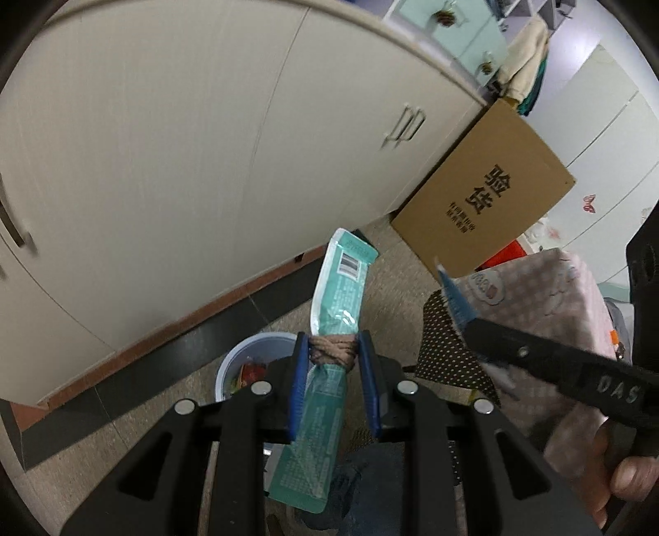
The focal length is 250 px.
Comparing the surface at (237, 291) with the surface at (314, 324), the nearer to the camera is the surface at (314, 324).
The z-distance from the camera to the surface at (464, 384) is 0.378 m.
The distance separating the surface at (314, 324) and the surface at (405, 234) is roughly 1.183 m.
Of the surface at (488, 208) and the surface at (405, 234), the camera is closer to the surface at (488, 208).
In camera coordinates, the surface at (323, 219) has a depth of 0.727 m.
